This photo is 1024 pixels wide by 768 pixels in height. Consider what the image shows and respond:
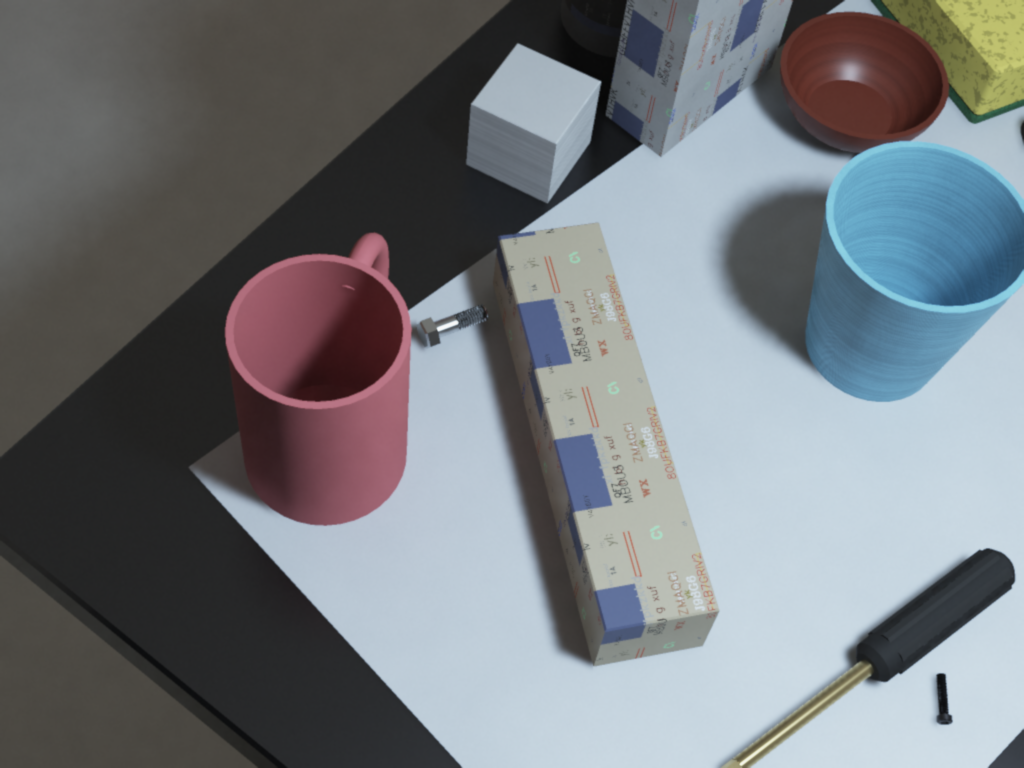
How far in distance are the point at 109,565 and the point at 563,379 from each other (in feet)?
0.657

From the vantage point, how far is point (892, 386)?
2.240 feet

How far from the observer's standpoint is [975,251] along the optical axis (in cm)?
67.7

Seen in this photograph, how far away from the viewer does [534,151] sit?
71.9 cm

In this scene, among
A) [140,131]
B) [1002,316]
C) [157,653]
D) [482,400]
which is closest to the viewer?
[157,653]

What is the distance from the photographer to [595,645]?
0.613m

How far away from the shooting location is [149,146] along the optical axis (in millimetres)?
1730

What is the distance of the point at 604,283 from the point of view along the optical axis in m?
0.675

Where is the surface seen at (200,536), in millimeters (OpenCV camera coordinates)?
(-128, 63, 642)

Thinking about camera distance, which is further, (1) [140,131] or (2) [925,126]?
(1) [140,131]

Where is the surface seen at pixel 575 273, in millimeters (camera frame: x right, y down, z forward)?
(28, -48, 677)

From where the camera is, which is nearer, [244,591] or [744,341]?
[244,591]

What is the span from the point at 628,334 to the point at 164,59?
1.272 meters

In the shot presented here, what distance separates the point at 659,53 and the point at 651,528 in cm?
23.1

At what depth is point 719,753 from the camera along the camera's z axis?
60.9 centimetres

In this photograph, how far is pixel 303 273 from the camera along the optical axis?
1.983 ft

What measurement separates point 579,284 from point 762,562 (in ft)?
0.465
